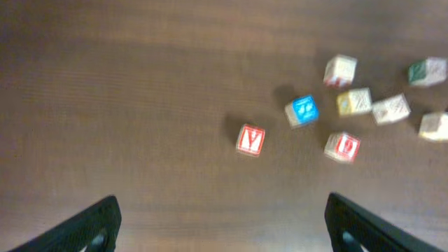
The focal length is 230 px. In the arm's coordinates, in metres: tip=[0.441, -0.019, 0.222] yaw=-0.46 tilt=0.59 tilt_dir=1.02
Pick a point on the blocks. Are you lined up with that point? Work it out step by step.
Blocks: pixel (302, 110)
Going straight down, the gripper lands at: (213, 172)
Gap right in the image ≈ 0.119 m
Gap up in the image ≈ 0.085 m
Image right, in the arm's axes = (cos(yaw), sin(yaw)) = (cos(-0.46), sin(-0.46)) = (0.896, -0.444)
Image up, in the arm's axes = (-sin(yaw), cos(yaw)) = (0.444, 0.896)
Move = gap right · image right + gap up · image up = 0.119 · (0.896, -0.444) + 0.085 · (0.444, 0.896) = (0.144, 0.023) m
New position = tip + move = (0.441, -0.019) + (0.144, 0.023) = (0.585, 0.004) m
Distance to move = √(0.144² + 0.023²) = 0.146 m
Lined up (within 0.02 m)? 0.146 ≥ 0.02, so no
